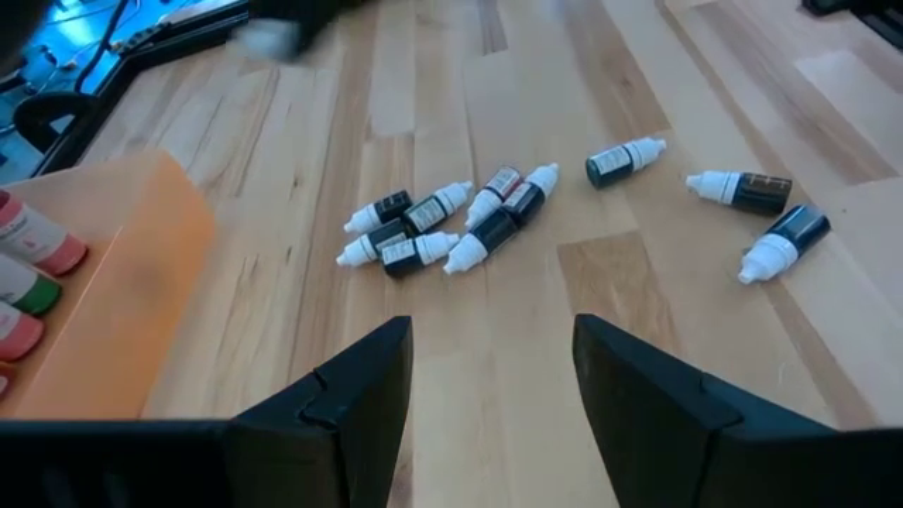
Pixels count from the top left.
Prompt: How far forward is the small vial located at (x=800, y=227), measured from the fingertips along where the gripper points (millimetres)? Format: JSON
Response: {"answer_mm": 110}

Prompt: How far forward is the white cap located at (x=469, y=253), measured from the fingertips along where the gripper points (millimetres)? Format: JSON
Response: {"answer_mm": 151}

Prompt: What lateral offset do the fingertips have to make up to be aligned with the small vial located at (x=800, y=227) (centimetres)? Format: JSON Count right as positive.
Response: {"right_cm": 15.3}

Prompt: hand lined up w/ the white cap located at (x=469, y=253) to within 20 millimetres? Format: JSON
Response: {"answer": false}

